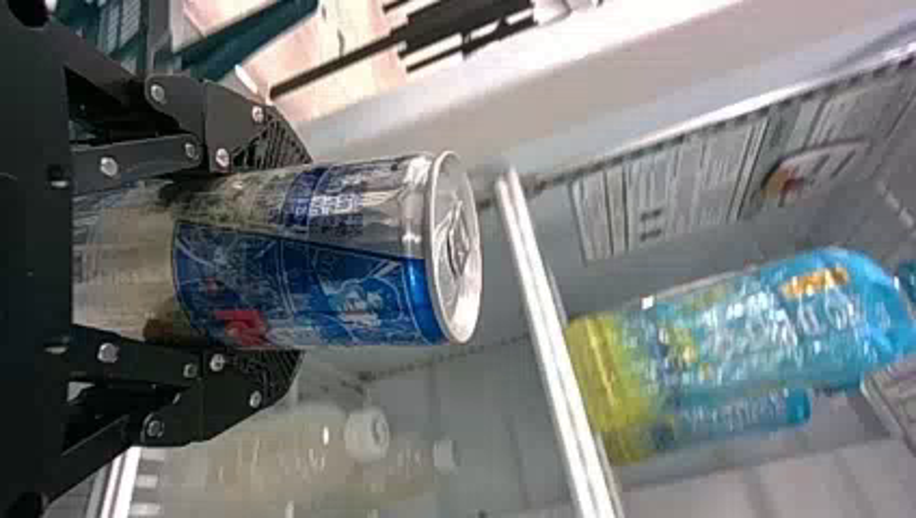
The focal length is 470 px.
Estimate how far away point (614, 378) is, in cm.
24.1
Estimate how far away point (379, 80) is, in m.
2.030
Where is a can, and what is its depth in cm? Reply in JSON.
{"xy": [307, 255], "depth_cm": 11.3}
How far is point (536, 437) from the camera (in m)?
0.560
